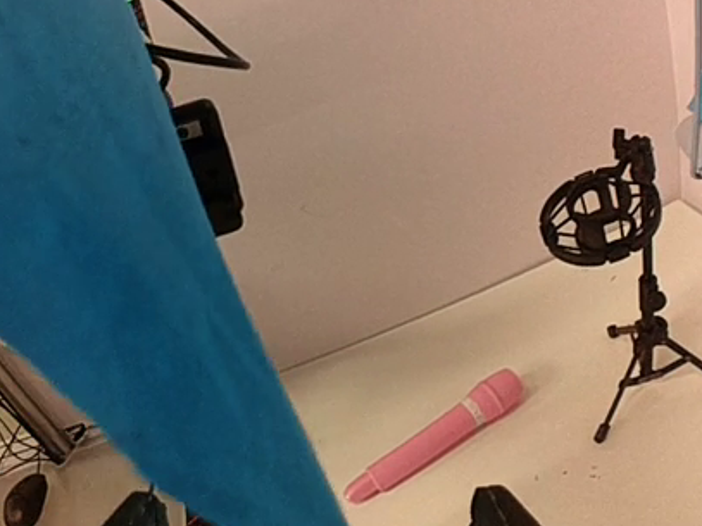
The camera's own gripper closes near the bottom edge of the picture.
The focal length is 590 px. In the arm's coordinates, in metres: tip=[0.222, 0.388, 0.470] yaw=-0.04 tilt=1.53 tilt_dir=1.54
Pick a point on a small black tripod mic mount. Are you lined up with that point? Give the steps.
Small black tripod mic mount: pixel (607, 219)
Spot straight below the gripper: below the image
Error right in the image ≈ 0.173 m
Error up in the image ≈ 0.295 m
Image right, in the arm's axes = (cos(yaw), sin(yaw)) = (cos(-0.04), sin(-0.04)) = (0.999, -0.040)
Image up, in the arm's axes = (-sin(yaw), cos(yaw)) = (0.040, 0.999)
Move = error right * image right + error up * image up = 0.173 * (0.999, -0.040) + 0.295 * (0.040, 0.999) = (0.185, 0.288) m
Target = tip + move = (0.222, 0.388) + (0.185, 0.288) = (0.407, 0.676) m
Length of the move = sqrt(0.185^2 + 0.288^2) = 0.342 m
Lined up (within 0.02 m)? 0.342 >= 0.02, so no
